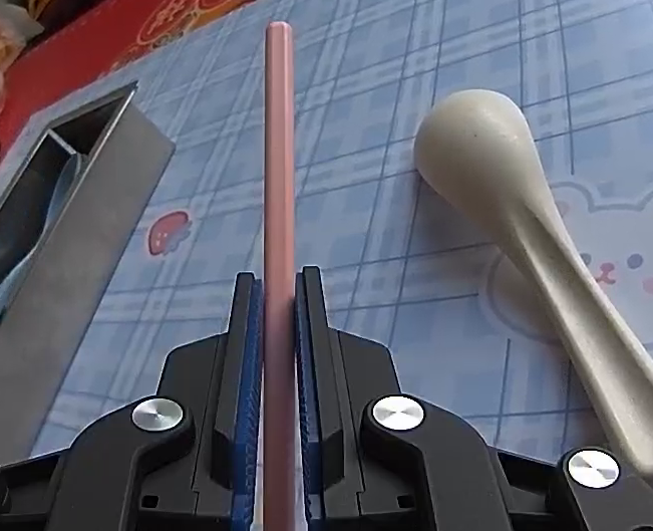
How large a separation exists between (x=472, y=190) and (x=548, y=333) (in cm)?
4.5

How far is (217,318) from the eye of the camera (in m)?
0.215

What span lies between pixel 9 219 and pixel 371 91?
210 mm

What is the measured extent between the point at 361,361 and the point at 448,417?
0.061ft

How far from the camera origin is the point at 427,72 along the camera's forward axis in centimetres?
22.4

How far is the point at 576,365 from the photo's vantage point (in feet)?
0.423

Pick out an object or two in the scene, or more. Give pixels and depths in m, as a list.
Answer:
- white spoon (548, 274): 0.143 m
- tray (86, 244): 0.259 m
- pink chopstick (279, 134): 0.132 m

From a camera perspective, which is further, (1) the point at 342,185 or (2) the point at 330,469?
(1) the point at 342,185

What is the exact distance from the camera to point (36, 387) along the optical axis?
9.24 inches

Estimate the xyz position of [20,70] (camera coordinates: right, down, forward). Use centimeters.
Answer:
(-39.3, -23.9, 69.7)

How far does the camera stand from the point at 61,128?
12.91 inches

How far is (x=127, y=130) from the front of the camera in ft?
0.919

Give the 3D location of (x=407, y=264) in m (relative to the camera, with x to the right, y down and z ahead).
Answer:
(0.024, 0.000, 0.180)

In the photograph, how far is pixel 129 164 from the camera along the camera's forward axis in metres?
0.282

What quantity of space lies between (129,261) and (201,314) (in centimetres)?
6.9

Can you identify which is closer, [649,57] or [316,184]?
[649,57]

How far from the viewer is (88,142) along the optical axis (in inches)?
12.83

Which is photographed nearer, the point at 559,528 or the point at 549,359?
the point at 559,528
